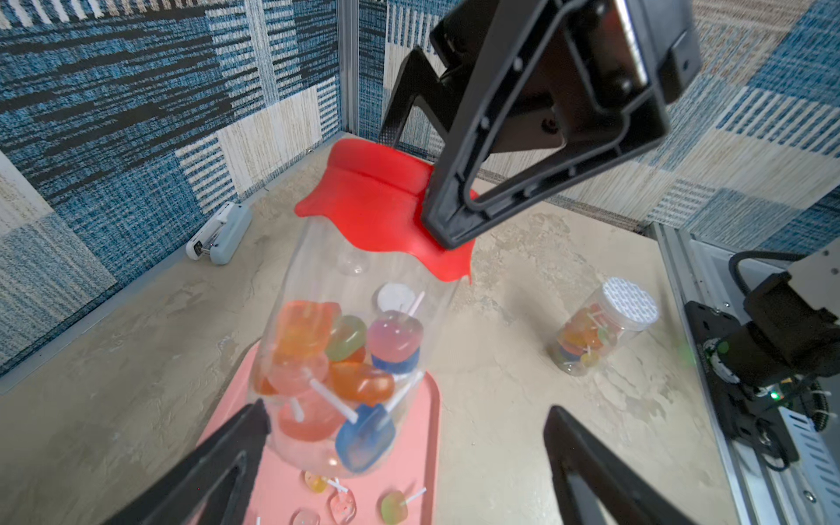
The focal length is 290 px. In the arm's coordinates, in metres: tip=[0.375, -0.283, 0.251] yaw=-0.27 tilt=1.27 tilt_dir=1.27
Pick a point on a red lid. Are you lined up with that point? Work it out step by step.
Red lid: pixel (369, 192)
Going straight down, the gripper lands at: (386, 518)
Gap right in the image ≈ -0.014 m
Gap up in the image ≈ 0.045 m
Image right, in the arm's axes = (cos(yaw), sin(yaw)) = (cos(-0.27), sin(-0.27)) = (0.964, -0.267)
Image up, in the arm's axes = (-sin(yaw), cos(yaw)) = (0.267, 0.964)
Move = gap right × image right + gap up × image up = -0.014 × (0.964, -0.267) + 0.045 × (0.267, 0.964) = (-0.001, 0.047) m
New position = tip + move = (0.375, -0.283) + (-0.001, 0.047) = (0.374, -0.236) m
Distance to move = √((-0.001)² + 0.047²) = 0.047 m
Lined up (within 0.02 m)? 0.047 ≥ 0.02, so no
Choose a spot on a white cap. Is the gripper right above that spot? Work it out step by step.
White cap: pixel (631, 301)
Going straight down, the gripper lands at: (386, 518)
Gap right in the image ≈ 0.239 m
Gap up in the image ≈ 0.146 m
Image right, in the arm's axes = (cos(yaw), sin(yaw)) = (cos(-0.27), sin(-0.27)) = (0.964, -0.267)
Image up, in the arm's axes = (-sin(yaw), cos(yaw)) = (0.267, 0.964)
Move = gap right × image right + gap up × image up = 0.239 × (0.964, -0.267) + 0.146 × (0.267, 0.964) = (0.269, 0.077) m
New position = tip + move = (0.375, -0.283) + (0.269, 0.077) = (0.644, -0.206) m
Distance to move = √(0.269² + 0.077²) = 0.280 m
Lined up (within 0.02 m)? 0.280 ≥ 0.02, so no
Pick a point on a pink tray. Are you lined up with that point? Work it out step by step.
Pink tray: pixel (281, 495)
Going straight down, the gripper lands at: (386, 518)
Gap right in the image ≈ -0.091 m
Gap up in the image ≈ 0.013 m
Image right, in the arm's axes = (cos(yaw), sin(yaw)) = (cos(-0.27), sin(-0.27)) = (0.964, -0.267)
Image up, in the arm's axes = (-sin(yaw), cos(yaw)) = (0.267, 0.964)
Move = gap right × image right + gap up × image up = -0.091 × (0.964, -0.267) + 0.013 × (0.267, 0.964) = (-0.084, 0.037) m
New position = tip + move = (0.375, -0.283) + (-0.084, 0.037) = (0.291, -0.246) m
Distance to move = √((-0.084)² + 0.037²) = 0.092 m
Lined up (within 0.02 m)? 0.092 ≥ 0.02, so no
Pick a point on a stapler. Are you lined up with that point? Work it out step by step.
Stapler: pixel (217, 239)
Going straight down, the gripper lands at: (386, 518)
Gap right in the image ≈ -0.246 m
Gap up in the image ≈ 0.274 m
Image right, in the arm's axes = (cos(yaw), sin(yaw)) = (cos(-0.27), sin(-0.27)) = (0.964, -0.267)
Image up, in the arm's axes = (-sin(yaw), cos(yaw)) = (0.267, 0.964)
Move = gap right × image right + gap up × image up = -0.246 × (0.964, -0.267) + 0.274 × (0.267, 0.964) = (-0.164, 0.330) m
New position = tip + move = (0.375, -0.283) + (-0.164, 0.330) = (0.211, 0.047) m
Distance to move = √((-0.164)² + 0.330²) = 0.369 m
Lined up (within 0.02 m)? 0.369 ≥ 0.02, so no
